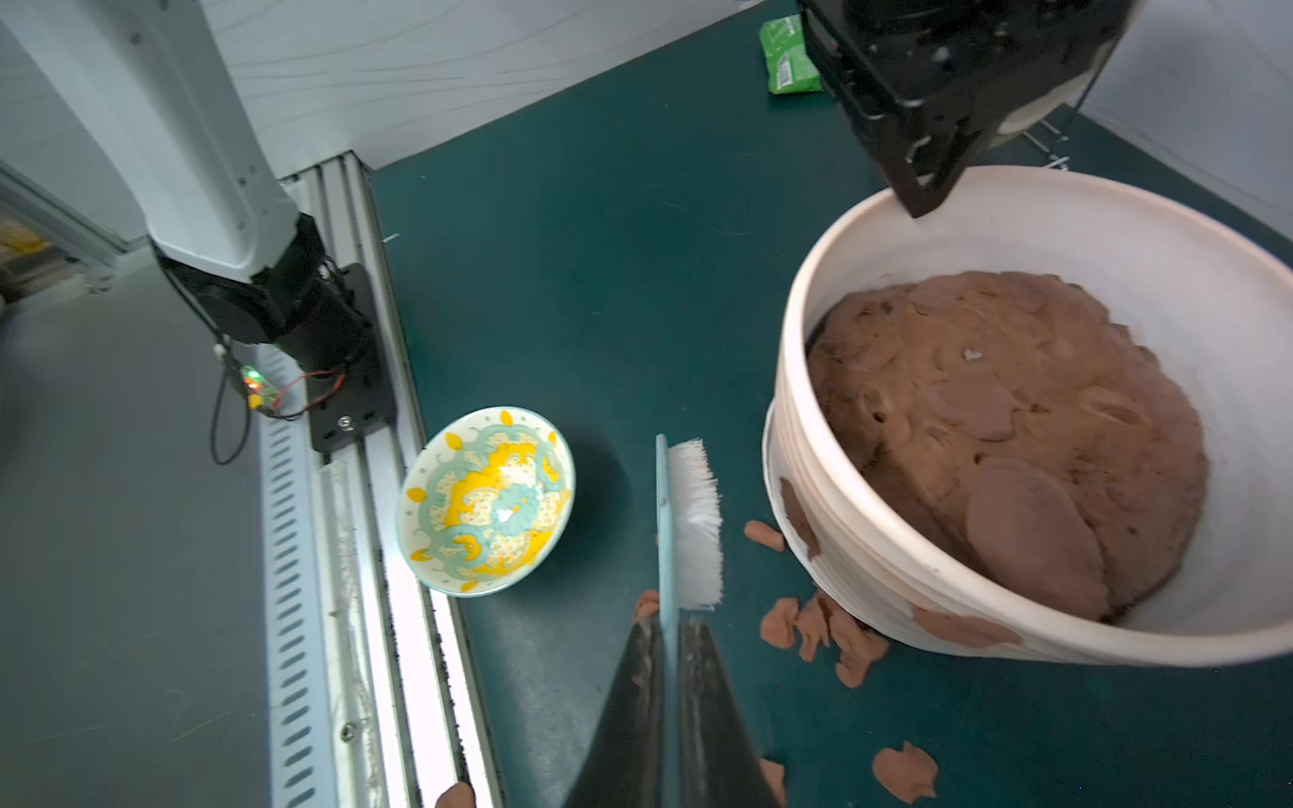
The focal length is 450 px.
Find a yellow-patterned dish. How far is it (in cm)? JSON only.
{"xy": [487, 497], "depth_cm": 34.9}
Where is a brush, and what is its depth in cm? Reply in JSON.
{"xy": [689, 520], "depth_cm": 10.8}
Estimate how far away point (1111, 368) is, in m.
0.23
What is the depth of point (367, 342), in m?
0.44
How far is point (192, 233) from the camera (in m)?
0.27
